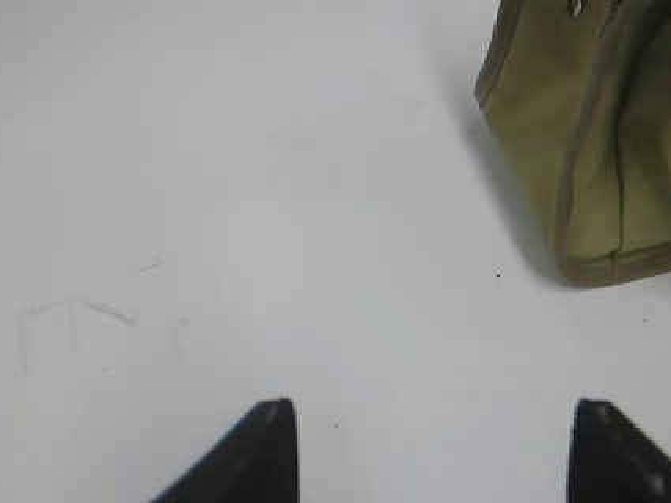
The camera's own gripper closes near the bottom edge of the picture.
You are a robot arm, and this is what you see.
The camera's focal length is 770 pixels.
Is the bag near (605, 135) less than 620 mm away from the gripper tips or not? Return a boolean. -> True
